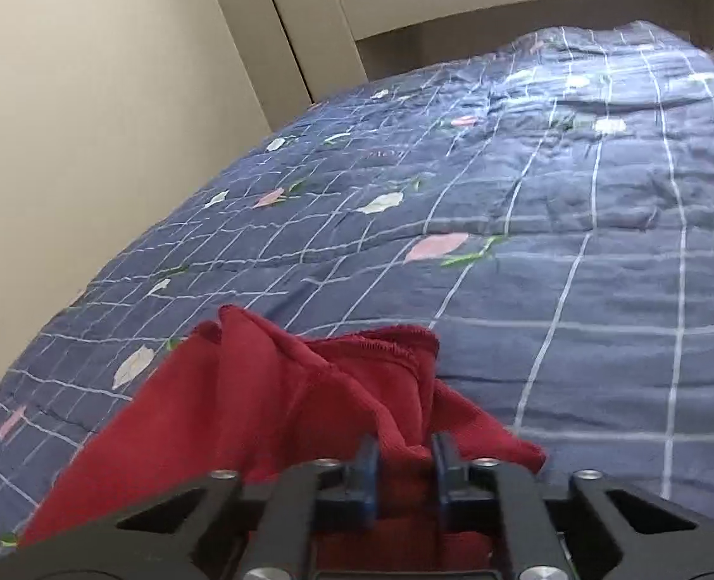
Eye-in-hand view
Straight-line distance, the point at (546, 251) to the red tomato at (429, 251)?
I'd need a view that shows the red tomato, and this one doesn't.
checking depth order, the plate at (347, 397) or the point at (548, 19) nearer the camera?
I don't see any plate in this image.
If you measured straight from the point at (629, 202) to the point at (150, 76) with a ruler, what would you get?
About 1721 mm, straight-line.
